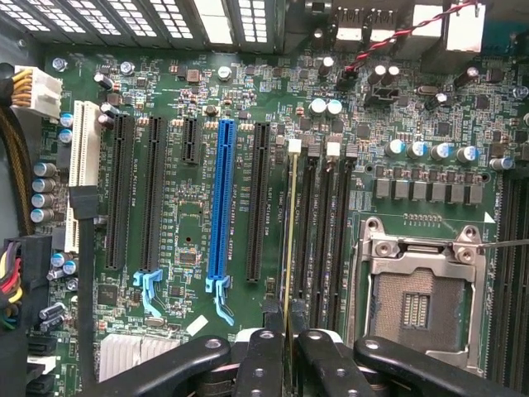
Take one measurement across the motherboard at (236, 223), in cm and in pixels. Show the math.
Real size ≈ 26.8 cm
Opposite edges: (42, 221), (498, 226)
Size in the image = sqrt((498 - 42)^2 + (226 - 221)^2) = 456 px
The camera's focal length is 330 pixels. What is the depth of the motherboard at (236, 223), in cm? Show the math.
Distance = focal length * real size / size in the image = 330 * 26.8 / 456 = 19.4 cm
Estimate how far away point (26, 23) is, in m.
0.175
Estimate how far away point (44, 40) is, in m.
0.194
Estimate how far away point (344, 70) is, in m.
0.174
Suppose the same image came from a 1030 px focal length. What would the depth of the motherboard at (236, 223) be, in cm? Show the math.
Distance = focal length * real size / size in the image = 1030 * 26.8 / 456 = 60.5 cm
